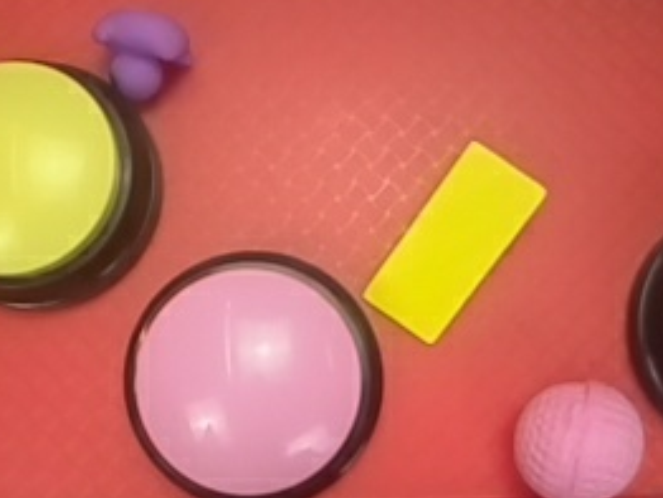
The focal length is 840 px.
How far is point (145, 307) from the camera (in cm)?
29.7
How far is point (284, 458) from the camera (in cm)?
26.2
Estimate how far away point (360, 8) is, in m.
0.306
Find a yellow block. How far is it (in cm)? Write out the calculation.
Position in the image: (487, 200)
Endpoints: (398, 321), (511, 165)
Apparent span = √((511 − 398)² + (321 − 165)²) = 193 px
True span ≈ 6.5 cm
Distance = focal length × true span / apparent span = 840 × 6.5 / 193 = 28.3 cm
